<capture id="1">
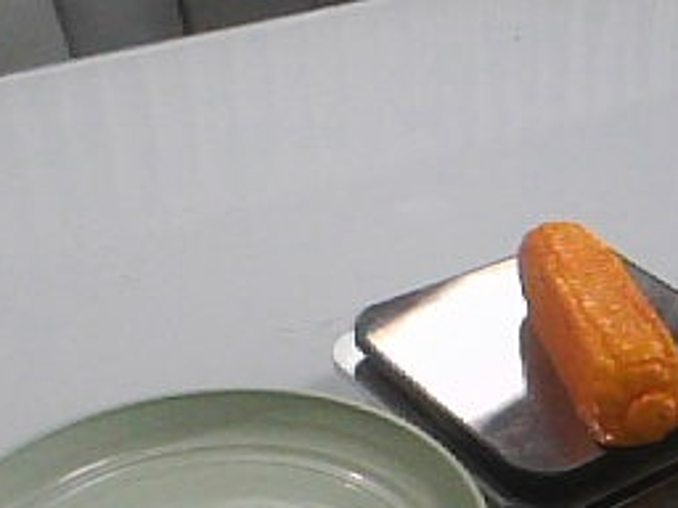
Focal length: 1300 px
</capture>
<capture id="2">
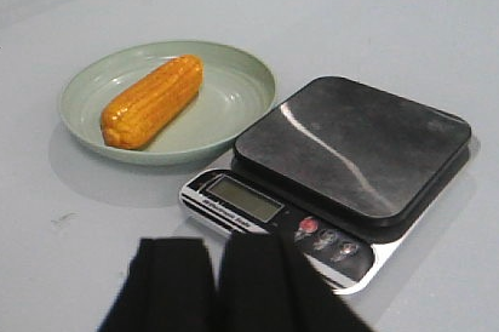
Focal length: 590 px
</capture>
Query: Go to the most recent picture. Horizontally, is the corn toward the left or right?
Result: left
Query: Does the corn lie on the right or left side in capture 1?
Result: right
